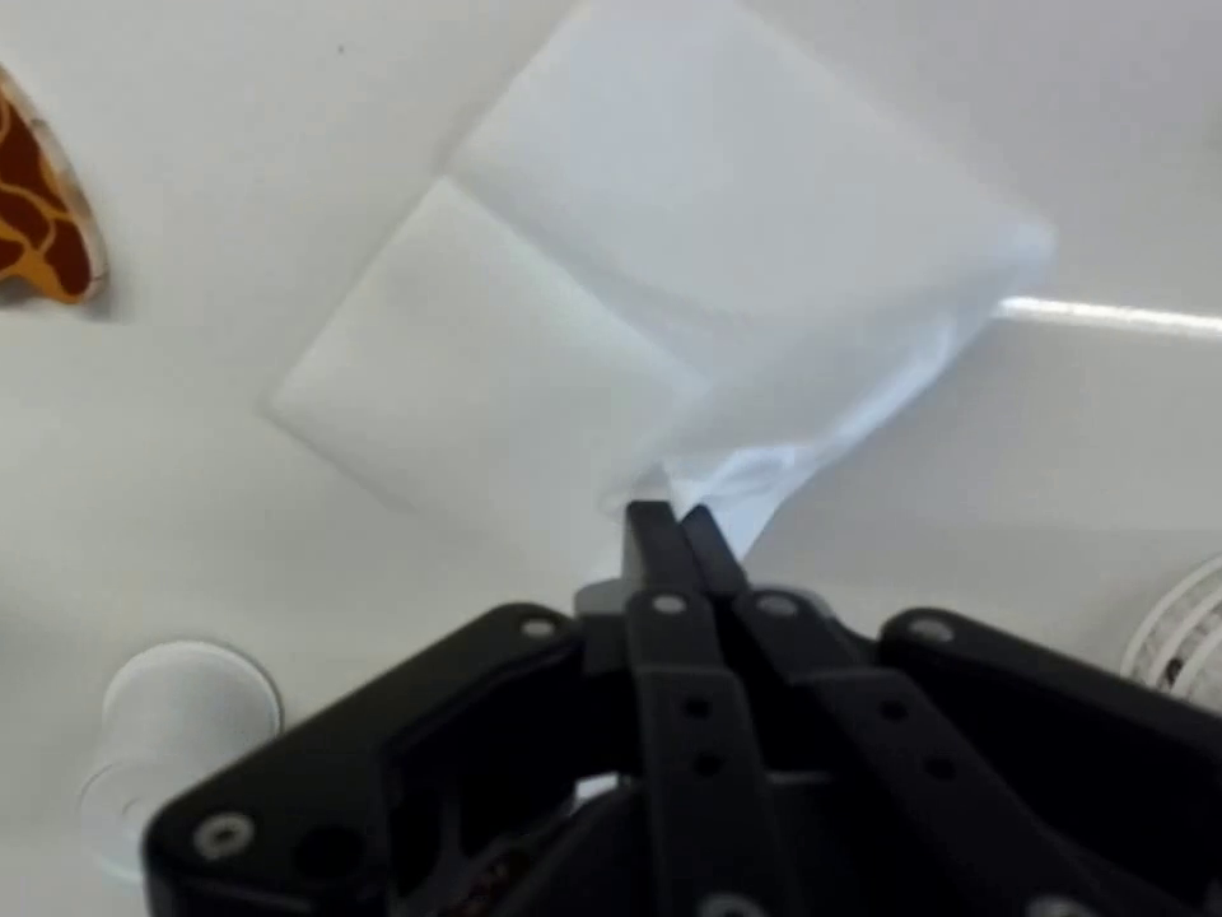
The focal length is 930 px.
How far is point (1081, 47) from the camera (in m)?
0.225
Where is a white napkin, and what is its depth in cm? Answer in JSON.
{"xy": [695, 269], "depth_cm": 23.4}
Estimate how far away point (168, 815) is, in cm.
8.8
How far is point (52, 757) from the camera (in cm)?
27.9
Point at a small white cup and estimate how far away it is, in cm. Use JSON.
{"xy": [191, 702], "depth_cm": 25.1}
